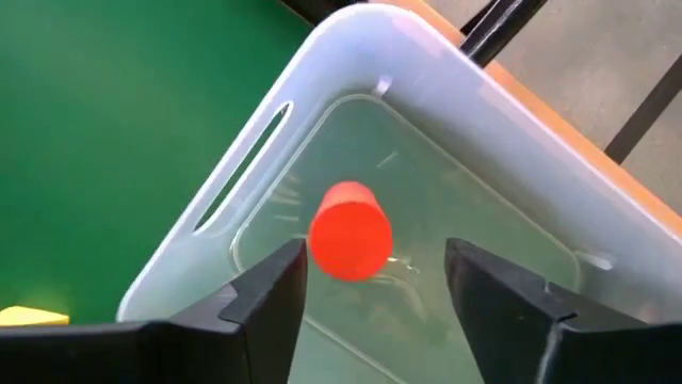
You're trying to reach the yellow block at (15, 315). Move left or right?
left
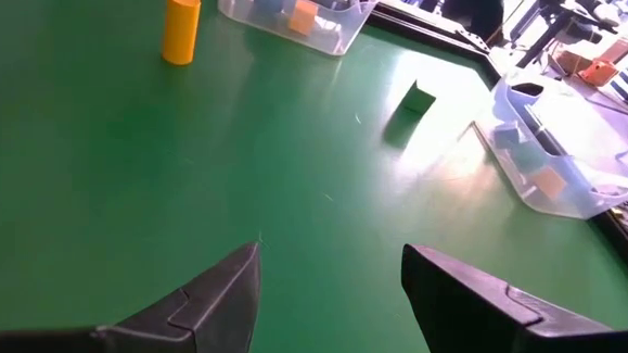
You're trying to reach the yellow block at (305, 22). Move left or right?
left
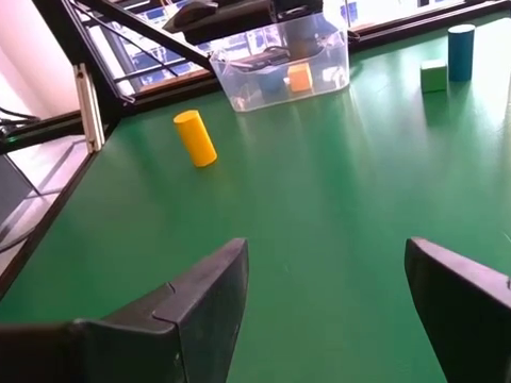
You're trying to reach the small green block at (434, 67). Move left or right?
right
